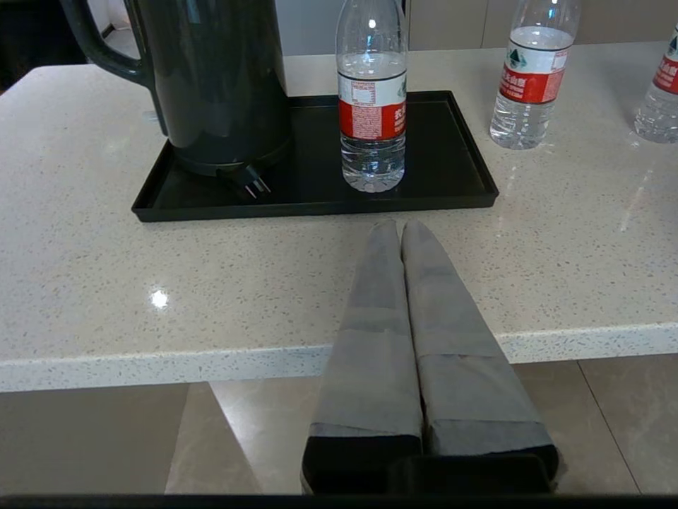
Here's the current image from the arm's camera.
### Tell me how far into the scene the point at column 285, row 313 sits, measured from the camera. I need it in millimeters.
Somewhere near 360 mm.

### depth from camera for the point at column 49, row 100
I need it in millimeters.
It's roughly 680 mm from the lens.

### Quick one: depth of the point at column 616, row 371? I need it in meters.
It's about 1.229 m away.

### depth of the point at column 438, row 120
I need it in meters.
About 0.578 m from the camera.

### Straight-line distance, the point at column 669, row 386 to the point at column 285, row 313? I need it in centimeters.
Around 128.5 cm.

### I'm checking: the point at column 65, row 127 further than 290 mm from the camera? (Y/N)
Y

